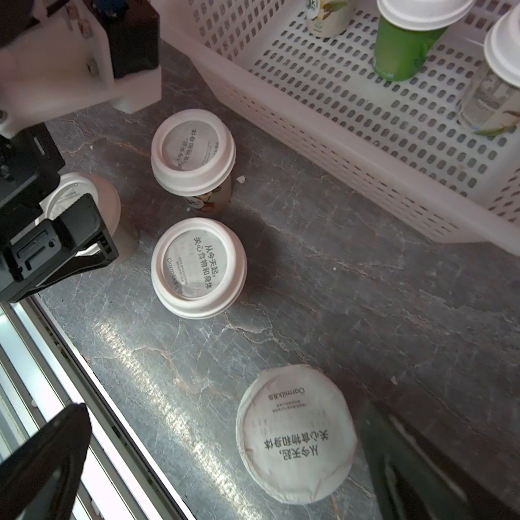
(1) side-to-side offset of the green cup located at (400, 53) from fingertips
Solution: That's 16.3 cm right.
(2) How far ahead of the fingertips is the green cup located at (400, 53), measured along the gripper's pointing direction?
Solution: That'd be 25.5 cm.
